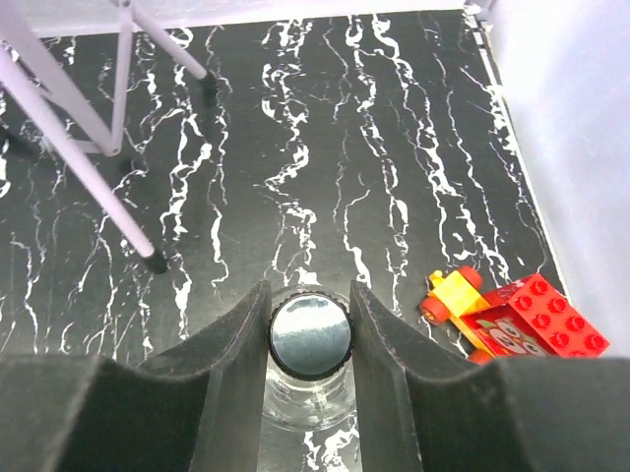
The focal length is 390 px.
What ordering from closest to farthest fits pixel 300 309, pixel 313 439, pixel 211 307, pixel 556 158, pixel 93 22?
pixel 300 309
pixel 313 439
pixel 211 307
pixel 556 158
pixel 93 22

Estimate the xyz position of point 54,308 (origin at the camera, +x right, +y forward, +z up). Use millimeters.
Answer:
(-250, 366, -65)

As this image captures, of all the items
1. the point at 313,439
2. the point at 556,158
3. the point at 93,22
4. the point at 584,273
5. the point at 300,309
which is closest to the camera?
the point at 300,309

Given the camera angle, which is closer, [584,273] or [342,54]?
[584,273]

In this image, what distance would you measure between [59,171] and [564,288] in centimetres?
55.1

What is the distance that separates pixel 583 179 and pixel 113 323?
48.7cm

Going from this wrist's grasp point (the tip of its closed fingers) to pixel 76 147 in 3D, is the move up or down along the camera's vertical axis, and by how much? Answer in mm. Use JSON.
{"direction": "up", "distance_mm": 85}

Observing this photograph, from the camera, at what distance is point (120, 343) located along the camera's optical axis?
35.8cm

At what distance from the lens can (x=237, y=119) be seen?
0.444 meters

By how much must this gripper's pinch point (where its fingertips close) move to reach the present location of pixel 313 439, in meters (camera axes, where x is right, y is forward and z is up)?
(0.000, 0.190, -0.156)

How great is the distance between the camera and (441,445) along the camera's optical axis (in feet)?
0.179

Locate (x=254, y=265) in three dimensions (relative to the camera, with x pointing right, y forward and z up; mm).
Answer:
(-61, 389, -25)

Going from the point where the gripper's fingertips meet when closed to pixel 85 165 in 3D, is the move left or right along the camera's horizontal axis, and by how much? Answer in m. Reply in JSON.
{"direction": "left", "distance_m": 0.165}

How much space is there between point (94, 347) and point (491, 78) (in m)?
0.538

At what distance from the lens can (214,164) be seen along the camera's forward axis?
0.423 meters

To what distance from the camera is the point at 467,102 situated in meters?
0.466

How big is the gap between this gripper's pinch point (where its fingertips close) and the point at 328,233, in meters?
0.255

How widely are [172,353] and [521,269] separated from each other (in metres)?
0.402

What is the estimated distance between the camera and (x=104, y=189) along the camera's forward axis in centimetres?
29.6

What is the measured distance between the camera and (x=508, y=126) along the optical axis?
18.00 inches

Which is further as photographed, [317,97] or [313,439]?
[317,97]

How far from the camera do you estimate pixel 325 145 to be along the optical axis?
437mm

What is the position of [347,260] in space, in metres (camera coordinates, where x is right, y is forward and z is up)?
(0.033, 0.394, -0.020)

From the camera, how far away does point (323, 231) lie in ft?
1.323

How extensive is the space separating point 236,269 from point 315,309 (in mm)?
269

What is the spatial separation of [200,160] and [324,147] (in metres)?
0.138

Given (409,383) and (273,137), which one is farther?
(273,137)
